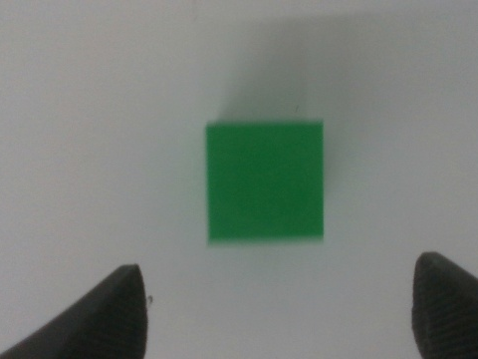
* **the green cube depth estimate:** 0.180 meters
* **the green cube width across:** 0.046 meters
